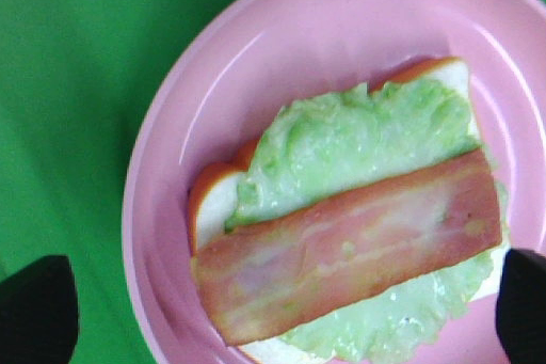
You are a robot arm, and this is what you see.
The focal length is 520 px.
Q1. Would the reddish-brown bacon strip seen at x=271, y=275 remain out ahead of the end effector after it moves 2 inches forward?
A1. Yes

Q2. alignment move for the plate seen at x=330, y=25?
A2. 0.8 inches right, 1.7 inches up

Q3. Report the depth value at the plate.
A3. 8.5 inches

